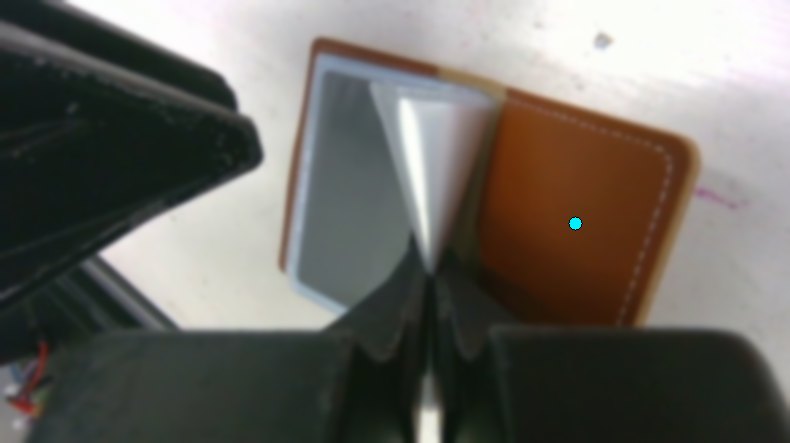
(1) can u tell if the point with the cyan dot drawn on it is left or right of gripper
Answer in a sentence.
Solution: From the hand's current position, the point with the cyan dot drawn on it is to the right.
